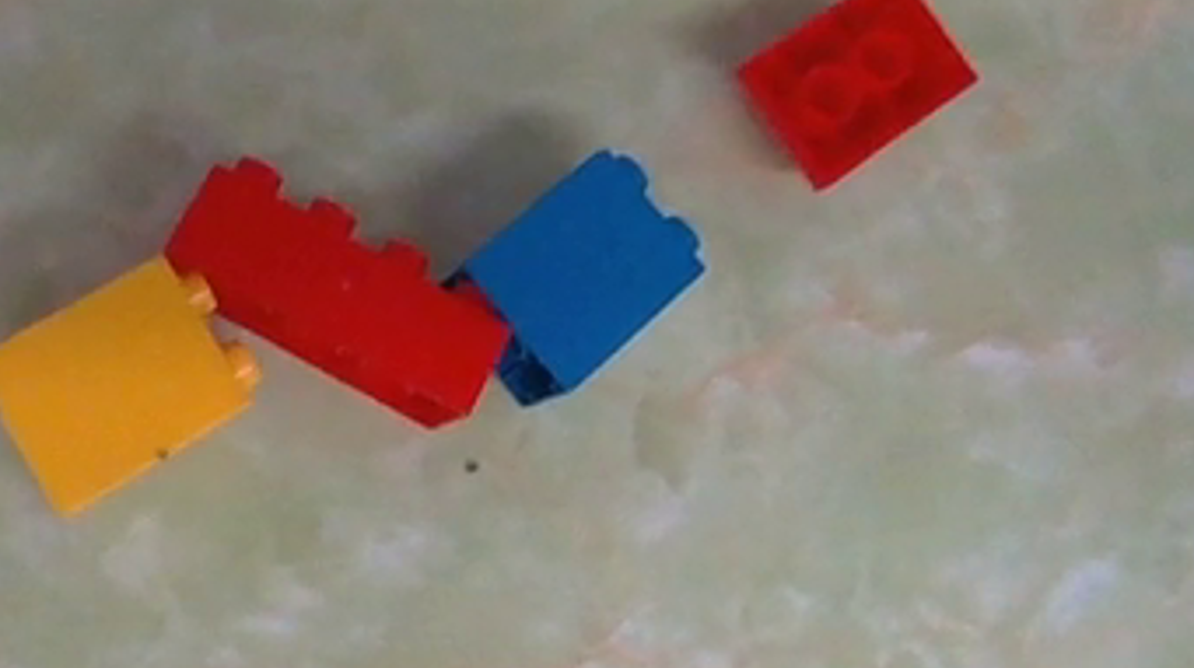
The real-world distance between the yellow brick at (120, 382) and the small red brick at (852, 75) is approximately 17 centimetres.
The real-world width of the yellow brick at (120, 382) is close to 4 centimetres.
Width-wise, the small red brick at (852, 75) comes in at 3 centimetres.
The width of the blue brick at (579, 271) is 4 centimetres.
